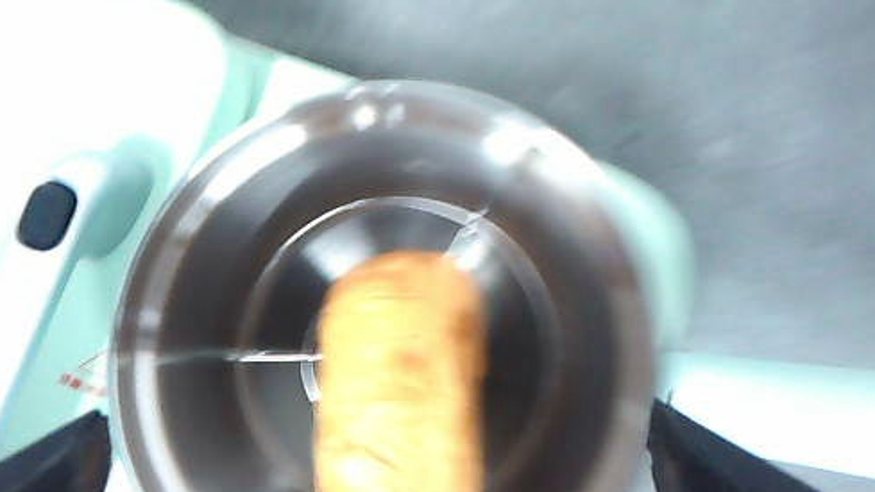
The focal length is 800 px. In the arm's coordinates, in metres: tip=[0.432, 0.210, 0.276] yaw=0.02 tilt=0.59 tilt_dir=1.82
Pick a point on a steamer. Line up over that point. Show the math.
Steamer: pixel (383, 353)
Where the gripper would land: (431, 421)
Error right in the picture ≈ -0.013 m
Error up in the picture ≈ 0.017 m
Picture right, in the arm's axes = (cos(yaw), sin(yaw)) = (cos(0.02), sin(0.02)) = (1.000, 0.020)
Picture up, in the arm's axes = (-sin(yaw), cos(yaw)) = (-0.020, 1.000)
Move = error right · picture right + error up · picture up = -0.013 · (1.000, 0.020) + 0.017 · (-0.020, 1.000) = (-0.013, 0.017) m
Target = tip + move = (0.432, 0.210) + (-0.013, 0.017) = (0.419, 0.227) m
Distance to move = √((-0.013)² + 0.017²) = 0.021 m
Lined up before moving (within 0.02 m)? 0.021 ≥ 0.02, so no
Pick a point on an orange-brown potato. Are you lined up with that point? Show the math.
Orange-brown potato: pixel (399, 401)
Where the gripper would land: (431, 421)
Error right in the picture ≈ -0.008 m
Error up in the picture ≈ 0.005 m
Picture right, in the arm's axes = (cos(yaw), sin(yaw)) = (cos(0.02), sin(0.02)) = (1.000, 0.020)
Picture up, in the arm's axes = (-sin(yaw), cos(yaw)) = (-0.020, 1.000)
Move = error right · picture right + error up · picture up = -0.008 · (1.000, 0.020) + 0.005 · (-0.020, 1.000) = (-0.008, 0.005) m
Target = tip + move = (0.432, 0.210) + (-0.008, 0.005) = (0.424, 0.215) m
Distance to move = √((-0.008)² + 0.005²) = 0.009 m
Lined up (within 0.02 m)? 0.009 < 0.02, so yes
